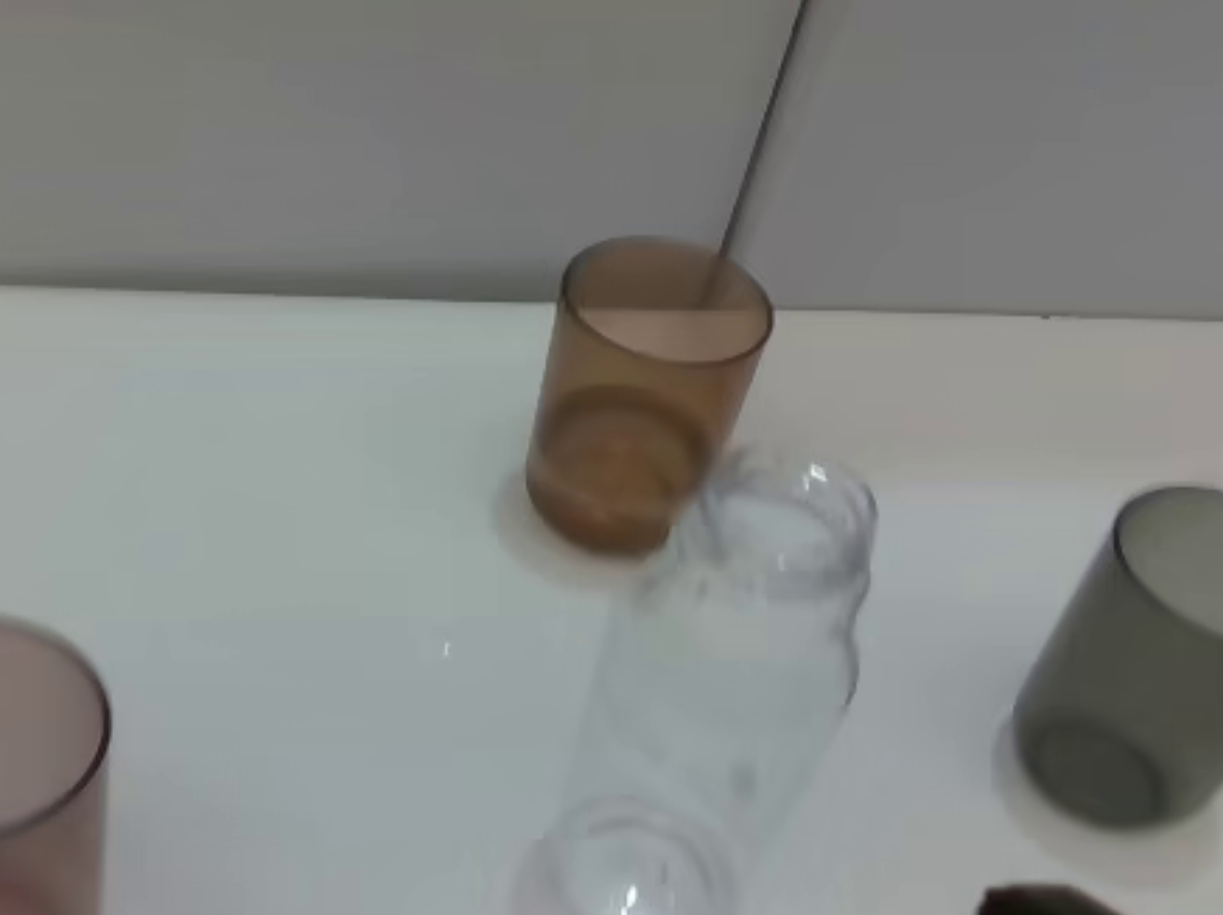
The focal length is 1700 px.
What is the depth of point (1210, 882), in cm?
51.5
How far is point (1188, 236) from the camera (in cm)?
71.1
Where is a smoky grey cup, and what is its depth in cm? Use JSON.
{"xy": [1143, 656], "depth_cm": 46.6}
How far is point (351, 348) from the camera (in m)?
0.673
